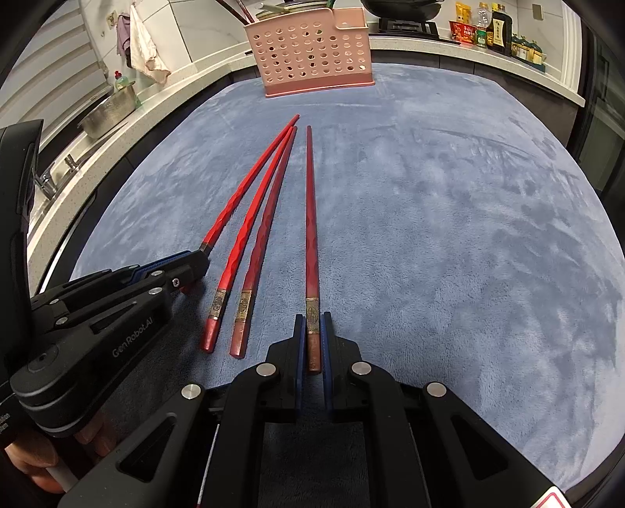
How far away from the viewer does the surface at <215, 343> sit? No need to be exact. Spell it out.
Thirteen centimetres.
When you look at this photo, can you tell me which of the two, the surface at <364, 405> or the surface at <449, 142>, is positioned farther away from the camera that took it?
The surface at <449, 142>.
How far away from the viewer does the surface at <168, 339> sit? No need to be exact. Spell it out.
Fourteen centimetres.
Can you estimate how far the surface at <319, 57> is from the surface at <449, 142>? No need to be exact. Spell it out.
Twenty-four centimetres.
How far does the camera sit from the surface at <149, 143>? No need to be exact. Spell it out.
Forty centimetres.
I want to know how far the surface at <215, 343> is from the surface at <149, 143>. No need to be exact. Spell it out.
Fifty-two centimetres.
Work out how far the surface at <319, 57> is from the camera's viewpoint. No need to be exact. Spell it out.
Twenty-seven centimetres.
